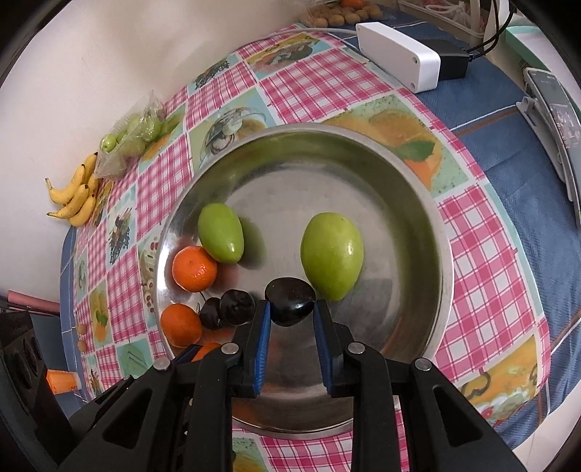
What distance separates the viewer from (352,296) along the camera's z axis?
5.83 inches

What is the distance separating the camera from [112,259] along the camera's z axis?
0.964 ft

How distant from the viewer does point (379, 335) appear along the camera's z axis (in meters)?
0.13

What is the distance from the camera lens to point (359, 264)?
0.13m

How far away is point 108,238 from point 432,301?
474 millimetres

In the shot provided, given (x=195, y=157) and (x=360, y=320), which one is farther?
(x=195, y=157)

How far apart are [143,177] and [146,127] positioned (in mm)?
91

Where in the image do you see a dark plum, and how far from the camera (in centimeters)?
(289, 306), 11.9 centimeters

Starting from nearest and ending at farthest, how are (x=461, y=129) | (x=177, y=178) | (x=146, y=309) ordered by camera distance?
(x=461, y=129) → (x=146, y=309) → (x=177, y=178)

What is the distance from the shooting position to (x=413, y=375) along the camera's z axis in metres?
0.06

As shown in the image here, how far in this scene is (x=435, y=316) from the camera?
0.318ft

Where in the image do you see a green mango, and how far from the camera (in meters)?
(332, 254), 0.125 meters

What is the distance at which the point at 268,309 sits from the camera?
0.374 ft

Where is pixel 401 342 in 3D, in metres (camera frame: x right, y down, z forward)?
(0.071, 0.059, 0.119)

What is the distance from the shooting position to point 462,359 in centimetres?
10.5

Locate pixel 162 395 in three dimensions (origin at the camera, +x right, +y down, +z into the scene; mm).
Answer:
(-40, 47, 51)

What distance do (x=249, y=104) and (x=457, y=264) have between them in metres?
0.28

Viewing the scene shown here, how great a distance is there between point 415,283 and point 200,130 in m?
0.30

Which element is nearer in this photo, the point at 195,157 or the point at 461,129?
the point at 461,129
